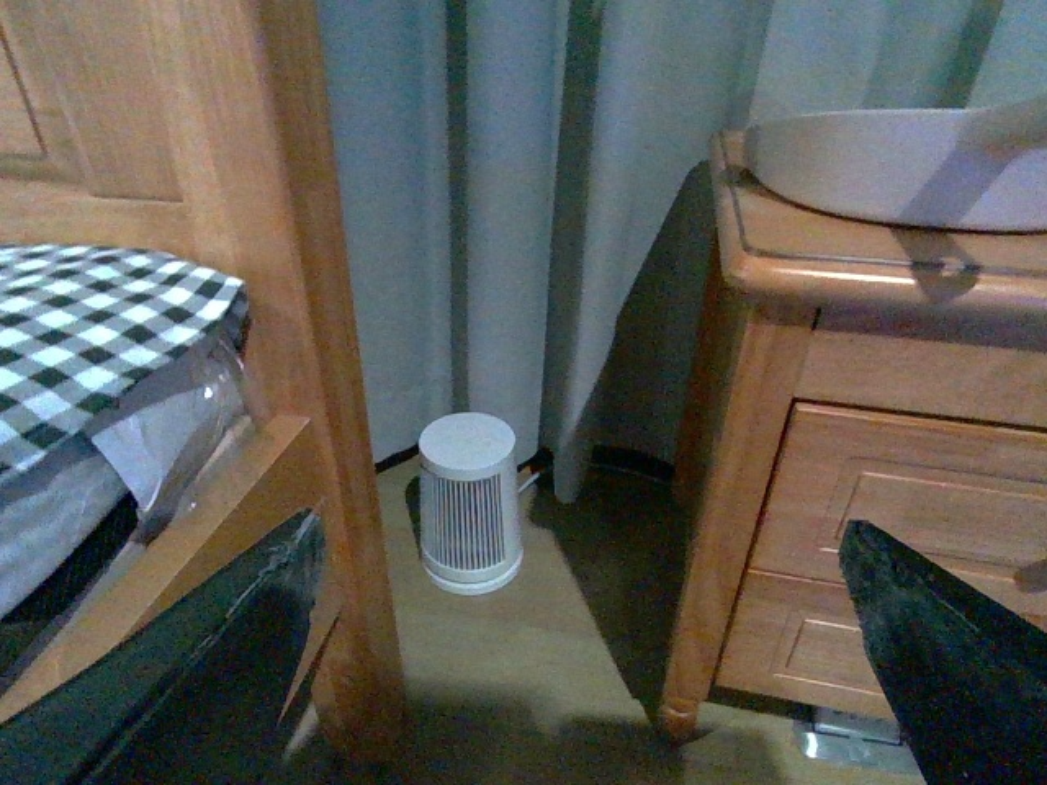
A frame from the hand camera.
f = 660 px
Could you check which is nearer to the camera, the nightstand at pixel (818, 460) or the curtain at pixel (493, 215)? The nightstand is in front.
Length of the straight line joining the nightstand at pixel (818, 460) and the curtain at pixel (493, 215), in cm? Roughly 45.6 cm in a straight line.
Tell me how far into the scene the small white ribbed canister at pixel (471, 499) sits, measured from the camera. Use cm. Close to 74.7 cm.
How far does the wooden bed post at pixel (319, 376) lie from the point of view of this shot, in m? That's 0.386 m.
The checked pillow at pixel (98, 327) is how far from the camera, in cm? Depth: 29.5 cm.
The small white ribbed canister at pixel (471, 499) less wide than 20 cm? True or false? True
